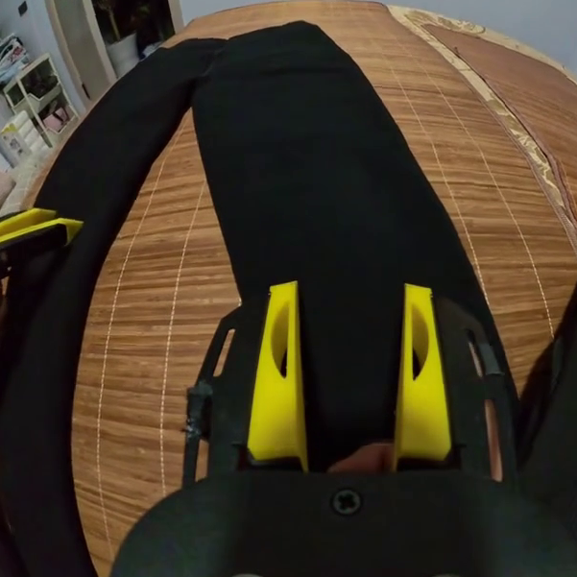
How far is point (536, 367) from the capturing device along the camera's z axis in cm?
16.6

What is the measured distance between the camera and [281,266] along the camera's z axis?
0.805ft

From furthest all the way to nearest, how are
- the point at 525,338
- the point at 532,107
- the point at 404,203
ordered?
the point at 532,107 > the point at 404,203 > the point at 525,338

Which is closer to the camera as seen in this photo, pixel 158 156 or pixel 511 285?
pixel 511 285

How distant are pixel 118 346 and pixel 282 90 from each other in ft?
1.35

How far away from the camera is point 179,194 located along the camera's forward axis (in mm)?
316

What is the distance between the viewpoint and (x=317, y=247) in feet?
0.81

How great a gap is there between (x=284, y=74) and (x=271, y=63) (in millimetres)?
62

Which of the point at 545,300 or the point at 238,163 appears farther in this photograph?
the point at 238,163

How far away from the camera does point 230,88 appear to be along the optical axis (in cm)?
39.3

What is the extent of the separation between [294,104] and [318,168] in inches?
5.95

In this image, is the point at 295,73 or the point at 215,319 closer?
the point at 215,319

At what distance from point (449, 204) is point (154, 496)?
40.8cm

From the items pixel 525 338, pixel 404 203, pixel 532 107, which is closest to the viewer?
pixel 525 338

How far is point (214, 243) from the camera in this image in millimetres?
274

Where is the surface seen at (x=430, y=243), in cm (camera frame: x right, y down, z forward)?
(13.3, -4.5, 22.9)

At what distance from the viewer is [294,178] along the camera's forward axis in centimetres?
28.7

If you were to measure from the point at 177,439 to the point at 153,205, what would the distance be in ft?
0.86

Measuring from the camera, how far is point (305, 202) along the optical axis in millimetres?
270

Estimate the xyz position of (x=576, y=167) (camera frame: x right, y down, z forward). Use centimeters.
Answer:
(49.1, -23.3, 26.3)

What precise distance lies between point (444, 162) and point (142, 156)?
0.41 m

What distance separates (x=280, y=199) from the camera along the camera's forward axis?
0.28 metres

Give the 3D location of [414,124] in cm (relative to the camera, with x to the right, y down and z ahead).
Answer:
(16.8, -24.2, 31.9)
